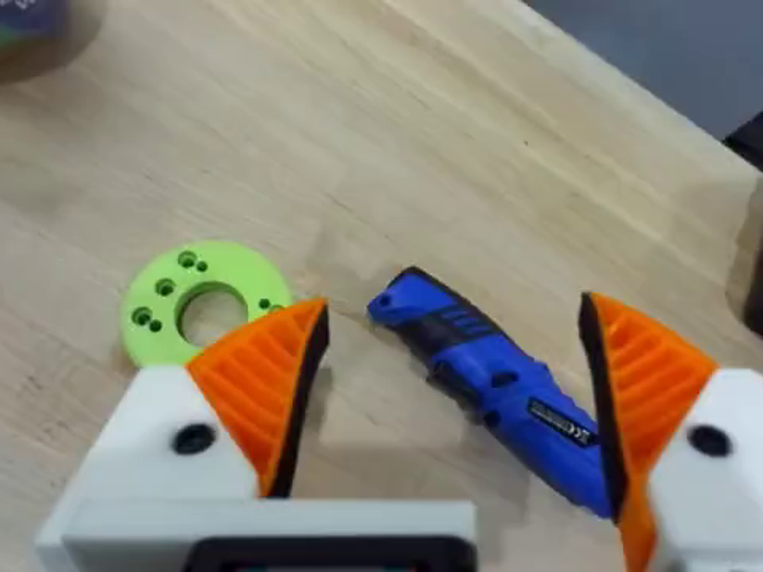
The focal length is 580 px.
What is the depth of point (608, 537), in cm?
37.5
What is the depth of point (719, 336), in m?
0.452
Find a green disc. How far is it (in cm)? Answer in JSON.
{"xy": [202, 302], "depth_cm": 33.6}
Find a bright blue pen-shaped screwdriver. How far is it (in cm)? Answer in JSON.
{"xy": [488, 390], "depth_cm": 34.2}
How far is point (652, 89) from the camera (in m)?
1.428
